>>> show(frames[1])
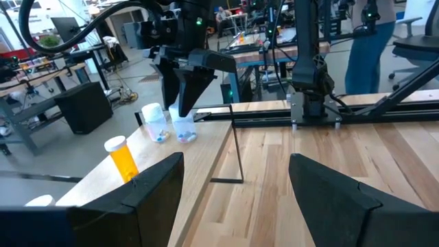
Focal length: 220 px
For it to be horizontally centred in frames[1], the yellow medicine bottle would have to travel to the right.
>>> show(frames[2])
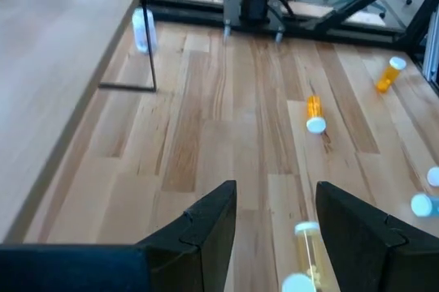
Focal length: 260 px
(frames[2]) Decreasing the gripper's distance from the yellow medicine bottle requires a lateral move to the right.
